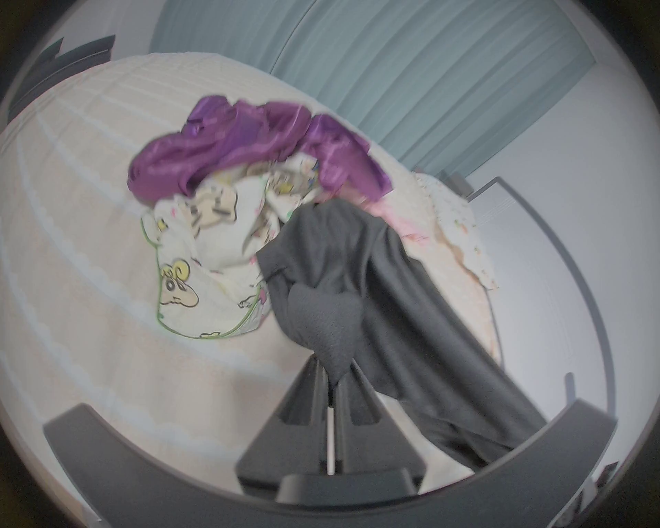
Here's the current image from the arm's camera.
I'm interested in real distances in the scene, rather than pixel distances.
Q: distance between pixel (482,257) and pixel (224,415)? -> ~91.0 centimetres
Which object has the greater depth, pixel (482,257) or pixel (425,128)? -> Pixel (425,128)
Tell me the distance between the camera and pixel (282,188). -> ~19.5 centimetres
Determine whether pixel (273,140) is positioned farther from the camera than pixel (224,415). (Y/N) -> Y
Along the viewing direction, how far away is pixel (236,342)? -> ~13.5 centimetres
